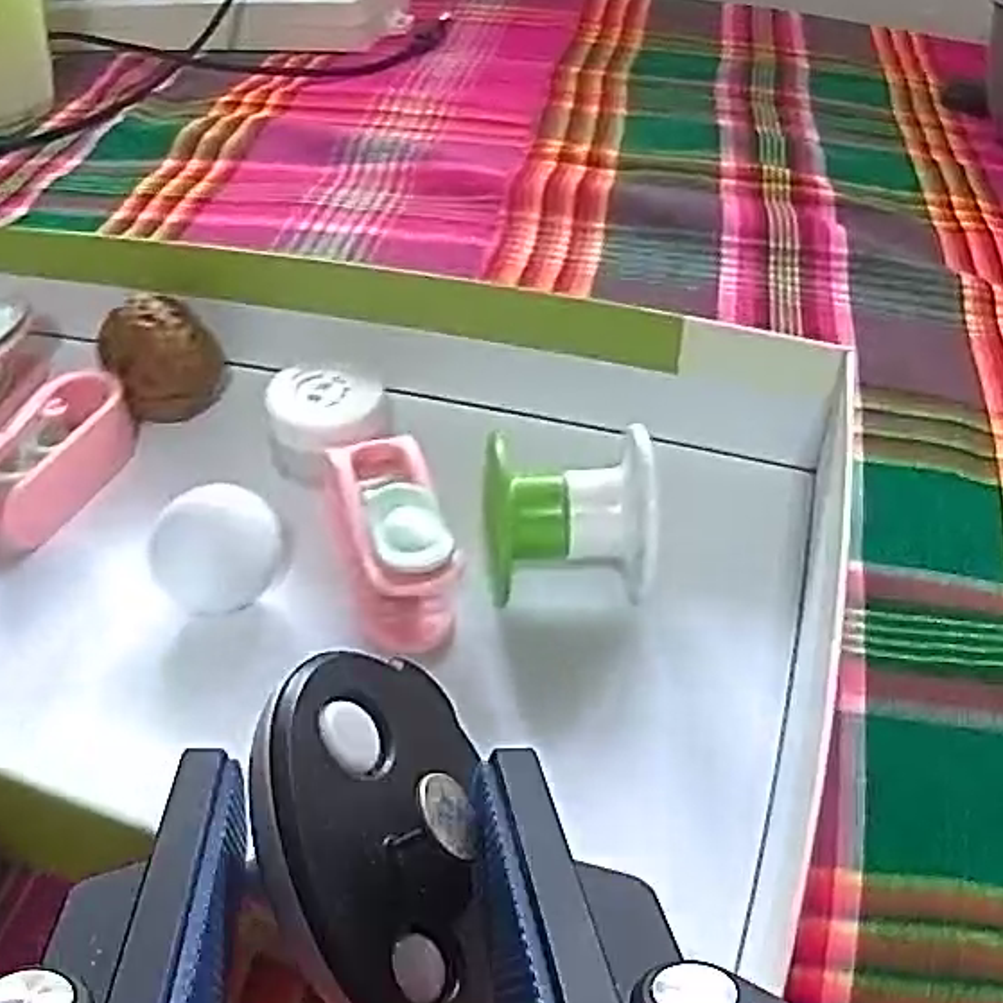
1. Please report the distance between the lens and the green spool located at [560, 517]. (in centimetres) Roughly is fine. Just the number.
20
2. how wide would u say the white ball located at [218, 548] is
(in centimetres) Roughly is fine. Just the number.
3
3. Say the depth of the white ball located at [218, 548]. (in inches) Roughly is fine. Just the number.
8
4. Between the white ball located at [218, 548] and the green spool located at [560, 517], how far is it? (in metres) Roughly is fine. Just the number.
0.07
